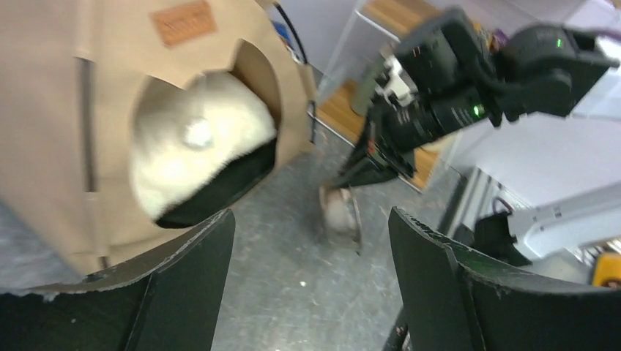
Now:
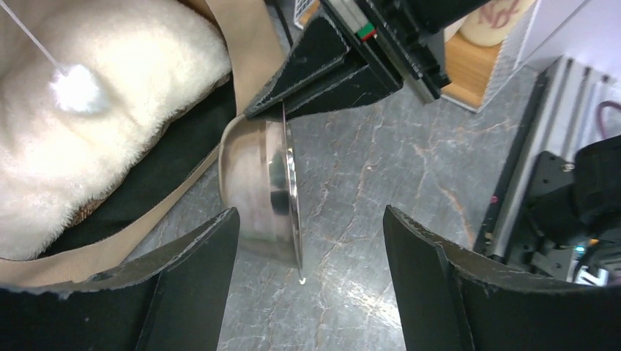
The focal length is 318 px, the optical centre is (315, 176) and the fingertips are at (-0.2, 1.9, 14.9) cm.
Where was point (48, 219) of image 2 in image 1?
[152, 208]
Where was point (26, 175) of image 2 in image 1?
[150, 177]
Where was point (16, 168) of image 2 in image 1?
[146, 171]
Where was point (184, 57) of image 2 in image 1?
[251, 124]
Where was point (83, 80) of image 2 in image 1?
[205, 128]
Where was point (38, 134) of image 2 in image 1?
[161, 153]
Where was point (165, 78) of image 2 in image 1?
[238, 134]
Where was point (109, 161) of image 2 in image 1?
[193, 179]
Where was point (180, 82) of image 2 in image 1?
[246, 138]
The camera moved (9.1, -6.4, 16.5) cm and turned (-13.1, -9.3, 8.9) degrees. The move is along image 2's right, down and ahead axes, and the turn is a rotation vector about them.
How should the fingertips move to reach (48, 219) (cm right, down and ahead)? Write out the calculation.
In image 1: (152, 208)
Lens distortion: small
With the camera's turn undone = (152, 208) rotated by (13.1, 9.3, -8.9) degrees = (214, 155)
Parallax in x = 214 − 48 = 166 px
Pixels from centre = 214 − 315 = -101 px
Depth = (focal length × move right − pixels from centre × move ahead) ÷ parallax = (318 × 9.1 − (-101) × 16.5) ÷ 166 = (2893.8 − (-1666.5)) ÷ 166 = 4560.3 ÷ 166 = 27.5 cm
Right of the camera ≈ -23.5 cm
Down from the camera ≈ 3.8 cm
From the fingertips = (right, down, depth) − fingertips = (-23.5, 3.8, 27.5) − (-0.2, 1.9, 14.9) = (-23.3, 1.9, 12.6) cm
Would the fingertips close on that exact spot? no
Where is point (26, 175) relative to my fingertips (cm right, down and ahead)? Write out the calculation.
In image 1: (150, 177)
Lens distortion: small
With the camera's turn undone = (150, 177) rotated by (13.1, 9.3, -8.9) degrees = (205, 126)
Parallax in x = 205 − 26 = 179 px
Pixels from centre = 205 − 315 = -110 px
Depth = (focal length × move right − pixels from centre × move ahead) ÷ parallax = (318 × 9.1 − (-110) × 16.5) ÷ 179 = (2893.8 − (-1815)) ÷ 179 = 4708.8 ÷ 179 = 26.3 cm
Right of the camera ≈ -24.3 cm
Down from the camera ≈ -0.1 cm
From the fingertips = (right, down, depth) − fingertips = (-24.3, -0.1, 26.3) − (-0.2, 1.9, 14.9) = (-24.1, -2.0, 11.4) cm
Would the fingertips close on that exact spot? no
